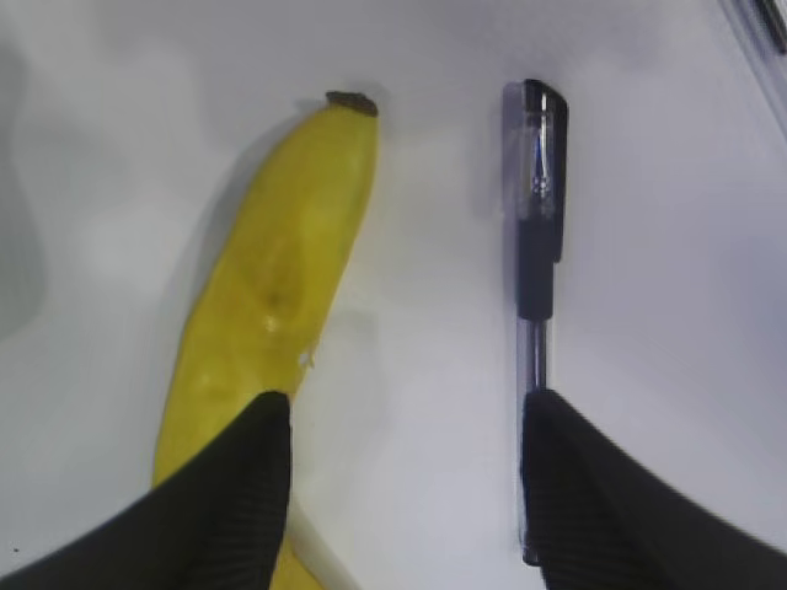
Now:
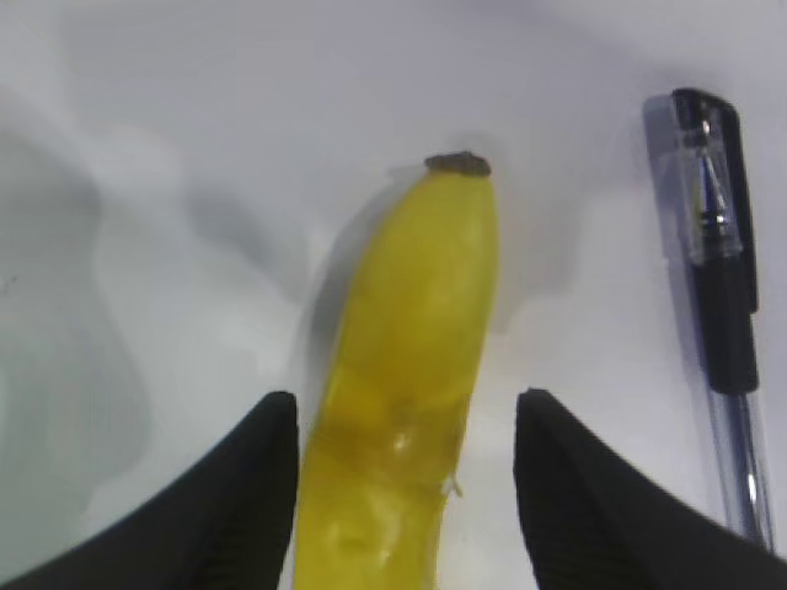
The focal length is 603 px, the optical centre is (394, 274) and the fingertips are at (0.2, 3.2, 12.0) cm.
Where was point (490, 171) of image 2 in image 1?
[376, 113]
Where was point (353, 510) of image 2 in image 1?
[222, 368]
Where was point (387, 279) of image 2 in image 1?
[280, 183]
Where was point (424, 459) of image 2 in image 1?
[289, 334]
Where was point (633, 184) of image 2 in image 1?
[487, 149]
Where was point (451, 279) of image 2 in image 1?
[332, 191]
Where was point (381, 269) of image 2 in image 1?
[276, 175]
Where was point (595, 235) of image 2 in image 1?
[453, 184]
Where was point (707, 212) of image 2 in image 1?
[535, 179]
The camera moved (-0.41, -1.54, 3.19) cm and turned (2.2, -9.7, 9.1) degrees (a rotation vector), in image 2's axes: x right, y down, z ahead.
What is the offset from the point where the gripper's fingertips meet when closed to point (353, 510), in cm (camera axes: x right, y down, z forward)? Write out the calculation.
In image 1: (222, 368)
Lens distortion: small
Corrected for the turn = (222, 368) rotated by (-2.2, 9.7, -9.1) degrees = (345, 406)
Parallax in y = 406 - 510 = -104 px
Pixels from centre = 406 - 274 = 132 px
Depth = (focal length * move down - pixels from centre * move ahead) / parallax = (603 * (-1.54) - 132 * 3.19) / (-104) = (-928.62 - 421.08) / (-104) = -1349.7 / (-104) = 13.0 cm
Right of the camera = (x - centre x) * depth / focal length = (353 - 394) * 13.0 / 603 = -0.9 cm
Down from the camera = (y - centre y) * depth / focal length = (510 - 274) * 13.0 / 603 = 5.1 cm
From the fingertips = (right, down, depth) - fingertips = (-0.9, 5.1, 13.0) - (0.2, 3.2, 12.0) = (-1.1, 1.9, 1.0) cm
Between the fingers? no
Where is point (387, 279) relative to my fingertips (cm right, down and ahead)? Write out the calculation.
In image 1: (280, 183)
Lens distortion: small
Corrected for the turn = (280, 183) rotated by (-2.2, 9.7, -9.1) degrees = (373, 219)
Parallax in y = 219 - 279 = -60 px
Pixels from centre = 219 - 274 = -55 px
Depth = (focal length * move down - pixels from centre * move ahead) / parallax = (603 * (-1.54) - (-55) * 3.19) / (-60) = (-928.62 - (-175.45)) / (-60) = -753.17 / (-60) = 12.6 cm
Right of the camera = (x - centre x) * depth / focal length = (387 - 394) * 12.6 / 603 = -0.1 cm
Down from the camera = (y - centre y) * depth / focal length = (279 - 274) * 12.6 / 603 = 0.1 cm
From the fingertips = (right, down, depth) - fingertips = (-0.1, 0.1, 12.6) - (0.2, 3.2, 12.0) = (-0.3, -3.1, 0.6) cm
Between the fingers? no
